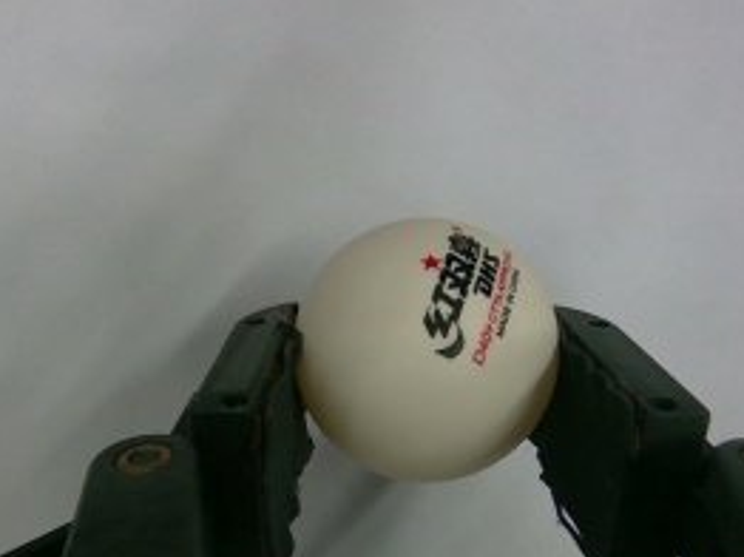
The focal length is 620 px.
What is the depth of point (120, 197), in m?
0.140
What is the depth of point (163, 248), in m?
0.139
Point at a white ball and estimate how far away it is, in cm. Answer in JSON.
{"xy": [427, 328], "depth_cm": 6.7}
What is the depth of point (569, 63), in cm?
15.2
